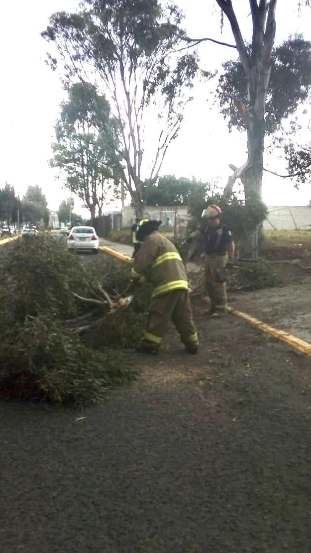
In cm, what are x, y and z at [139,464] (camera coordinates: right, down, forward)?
(-11, 122, 376)

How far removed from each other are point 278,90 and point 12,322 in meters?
16.2

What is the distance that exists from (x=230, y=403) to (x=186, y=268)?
6512 millimetres

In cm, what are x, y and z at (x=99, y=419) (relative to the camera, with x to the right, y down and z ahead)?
(-45, 115, 464)

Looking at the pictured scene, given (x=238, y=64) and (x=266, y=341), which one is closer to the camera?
(x=266, y=341)

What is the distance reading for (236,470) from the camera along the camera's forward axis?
3634mm

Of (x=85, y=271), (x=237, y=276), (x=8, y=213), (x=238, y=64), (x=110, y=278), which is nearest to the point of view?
(x=85, y=271)

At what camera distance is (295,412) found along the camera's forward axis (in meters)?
4.74

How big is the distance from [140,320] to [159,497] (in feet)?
13.5

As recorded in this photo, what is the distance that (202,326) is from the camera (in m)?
8.41

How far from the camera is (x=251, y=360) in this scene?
21.1 ft

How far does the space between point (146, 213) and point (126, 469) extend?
1273 inches

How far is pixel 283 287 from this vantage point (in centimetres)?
1108

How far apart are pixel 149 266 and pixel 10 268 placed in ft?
5.14

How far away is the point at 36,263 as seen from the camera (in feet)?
20.3

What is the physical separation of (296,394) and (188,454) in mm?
1662

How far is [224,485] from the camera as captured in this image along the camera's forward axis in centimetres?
344

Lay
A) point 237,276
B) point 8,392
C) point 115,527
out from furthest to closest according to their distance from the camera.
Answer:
point 237,276, point 8,392, point 115,527

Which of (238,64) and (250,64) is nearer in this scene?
(250,64)

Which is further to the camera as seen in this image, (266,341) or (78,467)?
(266,341)

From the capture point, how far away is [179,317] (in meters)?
6.63

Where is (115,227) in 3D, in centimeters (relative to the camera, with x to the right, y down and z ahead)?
(-359, -444, 5196)

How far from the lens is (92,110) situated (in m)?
25.8
